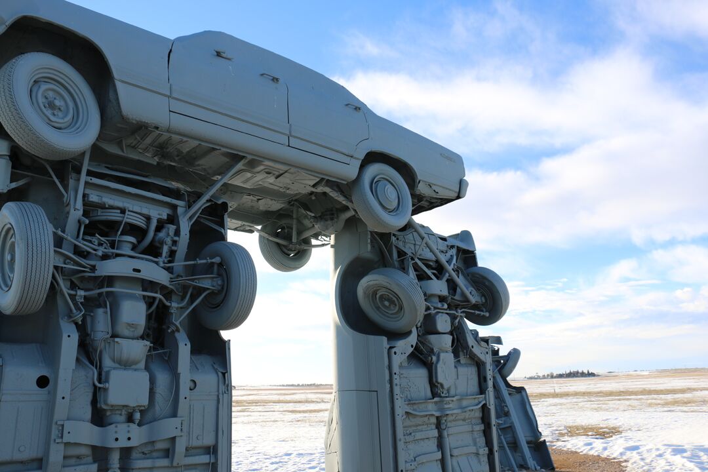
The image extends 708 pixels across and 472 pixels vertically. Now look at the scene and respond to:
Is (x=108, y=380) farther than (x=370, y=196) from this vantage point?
No

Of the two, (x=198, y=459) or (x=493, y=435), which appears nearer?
(x=198, y=459)

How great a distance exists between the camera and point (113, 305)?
5.91 m

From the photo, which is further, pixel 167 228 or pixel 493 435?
pixel 493 435

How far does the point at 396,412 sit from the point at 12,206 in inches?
222

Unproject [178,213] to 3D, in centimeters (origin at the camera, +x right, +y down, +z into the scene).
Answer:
(-202, -26, 671)

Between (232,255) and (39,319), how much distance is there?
204 cm

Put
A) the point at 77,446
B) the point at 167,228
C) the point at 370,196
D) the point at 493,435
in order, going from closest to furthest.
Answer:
the point at 77,446 < the point at 167,228 < the point at 370,196 < the point at 493,435

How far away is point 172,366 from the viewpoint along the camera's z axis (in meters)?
6.30

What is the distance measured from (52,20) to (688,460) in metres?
13.7

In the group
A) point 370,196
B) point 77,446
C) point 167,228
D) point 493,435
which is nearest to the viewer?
point 77,446

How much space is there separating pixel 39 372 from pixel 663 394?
1559 inches

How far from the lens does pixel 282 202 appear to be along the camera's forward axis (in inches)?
366

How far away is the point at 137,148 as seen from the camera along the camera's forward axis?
21.6ft

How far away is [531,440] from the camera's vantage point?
12141 mm

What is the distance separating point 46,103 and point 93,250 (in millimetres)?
1469

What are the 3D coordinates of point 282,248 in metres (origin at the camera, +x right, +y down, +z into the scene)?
(-1.29, 0.23, 10.55)

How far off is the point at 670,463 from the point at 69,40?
13183mm

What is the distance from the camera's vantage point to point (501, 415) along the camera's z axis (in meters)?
12.1

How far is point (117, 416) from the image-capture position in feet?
18.8

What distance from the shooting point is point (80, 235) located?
5848 millimetres

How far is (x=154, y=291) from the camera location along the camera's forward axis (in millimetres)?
6324

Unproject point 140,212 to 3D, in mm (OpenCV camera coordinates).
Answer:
(-2325, -261, 6344)
